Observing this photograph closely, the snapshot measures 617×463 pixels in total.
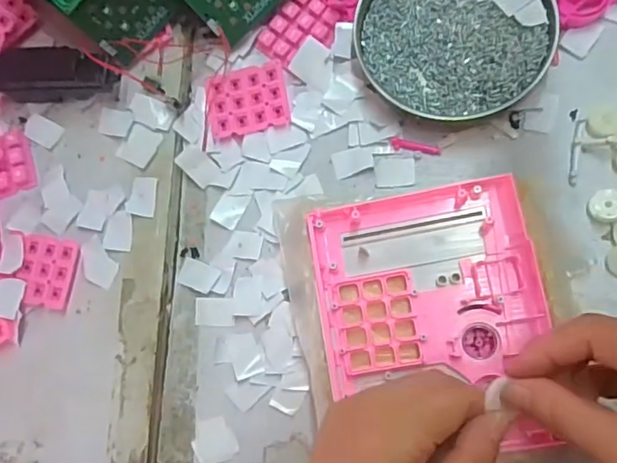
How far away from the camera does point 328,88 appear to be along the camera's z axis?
0.409 meters

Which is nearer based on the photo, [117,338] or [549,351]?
[549,351]

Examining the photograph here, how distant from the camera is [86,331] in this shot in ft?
1.277

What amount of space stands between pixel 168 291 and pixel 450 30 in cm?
27.7

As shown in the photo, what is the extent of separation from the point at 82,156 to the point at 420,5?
0.908 feet

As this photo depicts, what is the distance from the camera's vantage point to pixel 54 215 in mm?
415

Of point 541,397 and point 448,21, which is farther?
point 448,21

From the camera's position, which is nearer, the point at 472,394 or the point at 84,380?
the point at 472,394

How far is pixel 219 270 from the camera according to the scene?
397mm

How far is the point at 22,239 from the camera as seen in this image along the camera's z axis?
1.334ft

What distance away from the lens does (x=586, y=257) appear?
352mm

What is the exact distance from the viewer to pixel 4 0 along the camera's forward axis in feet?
1.471

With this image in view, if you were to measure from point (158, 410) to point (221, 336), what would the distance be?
68 millimetres

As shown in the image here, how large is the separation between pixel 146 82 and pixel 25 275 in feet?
0.552

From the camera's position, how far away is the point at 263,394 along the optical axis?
0.370 m

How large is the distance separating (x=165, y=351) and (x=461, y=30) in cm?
31.2

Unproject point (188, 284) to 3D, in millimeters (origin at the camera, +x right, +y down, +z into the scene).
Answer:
(-87, 39, 399)

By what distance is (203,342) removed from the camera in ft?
1.274

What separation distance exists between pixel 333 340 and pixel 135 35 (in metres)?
0.269

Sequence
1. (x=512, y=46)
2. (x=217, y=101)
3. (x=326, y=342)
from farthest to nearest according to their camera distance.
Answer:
(x=217, y=101), (x=512, y=46), (x=326, y=342)

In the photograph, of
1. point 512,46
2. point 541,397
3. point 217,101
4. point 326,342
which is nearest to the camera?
point 541,397

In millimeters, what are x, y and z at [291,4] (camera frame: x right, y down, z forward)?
(-12, -171, 426)

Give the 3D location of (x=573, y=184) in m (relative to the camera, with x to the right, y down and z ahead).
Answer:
(0.182, -0.032, 0.369)
